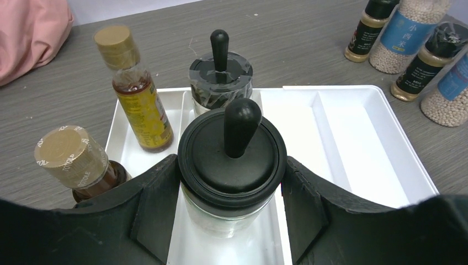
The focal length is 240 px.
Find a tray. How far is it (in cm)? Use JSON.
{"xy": [306, 110], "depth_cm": 34.3}
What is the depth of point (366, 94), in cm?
33.2
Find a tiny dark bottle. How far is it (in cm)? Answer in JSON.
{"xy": [70, 155], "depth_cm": 12.5}
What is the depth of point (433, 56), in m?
0.30
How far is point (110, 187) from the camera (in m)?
0.16
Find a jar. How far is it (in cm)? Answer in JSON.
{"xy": [231, 157], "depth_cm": 12.7}
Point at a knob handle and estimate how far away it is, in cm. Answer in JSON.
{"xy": [243, 112], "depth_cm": 9.8}
